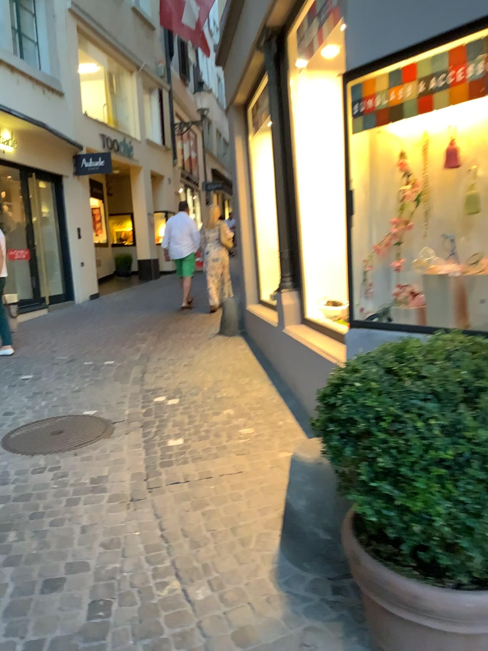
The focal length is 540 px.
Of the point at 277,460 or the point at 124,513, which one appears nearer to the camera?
the point at 124,513

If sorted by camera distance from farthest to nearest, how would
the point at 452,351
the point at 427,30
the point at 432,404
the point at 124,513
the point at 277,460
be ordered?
the point at 277,460 → the point at 124,513 → the point at 427,30 → the point at 452,351 → the point at 432,404

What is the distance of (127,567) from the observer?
2193 millimetres

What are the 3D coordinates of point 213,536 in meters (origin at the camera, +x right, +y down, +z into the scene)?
(-0.13, 0.96, 2.38)

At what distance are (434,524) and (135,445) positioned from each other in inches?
102

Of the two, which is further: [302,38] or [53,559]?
[302,38]

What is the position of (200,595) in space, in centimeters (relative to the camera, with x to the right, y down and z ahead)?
(-16, 103, 200)

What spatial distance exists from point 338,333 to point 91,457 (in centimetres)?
175

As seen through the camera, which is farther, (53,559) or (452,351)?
(53,559)

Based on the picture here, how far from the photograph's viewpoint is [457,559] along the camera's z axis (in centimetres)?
123

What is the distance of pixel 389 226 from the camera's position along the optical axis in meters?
2.15

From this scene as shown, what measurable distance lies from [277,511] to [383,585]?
1.25 m

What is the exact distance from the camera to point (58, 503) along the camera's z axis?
107 inches

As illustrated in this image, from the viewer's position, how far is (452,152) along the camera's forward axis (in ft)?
6.22

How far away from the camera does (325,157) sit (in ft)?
14.0

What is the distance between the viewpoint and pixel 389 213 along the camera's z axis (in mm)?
2146

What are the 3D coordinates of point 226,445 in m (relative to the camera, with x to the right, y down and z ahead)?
(-0.10, 0.79, 3.37)

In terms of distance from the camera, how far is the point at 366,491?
49.0 inches

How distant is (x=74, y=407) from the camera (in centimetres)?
421

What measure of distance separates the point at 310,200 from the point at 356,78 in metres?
2.41

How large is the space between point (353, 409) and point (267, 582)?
3.48 feet

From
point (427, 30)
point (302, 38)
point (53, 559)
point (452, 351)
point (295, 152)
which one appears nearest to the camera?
point (452, 351)

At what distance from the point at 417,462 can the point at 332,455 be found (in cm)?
24
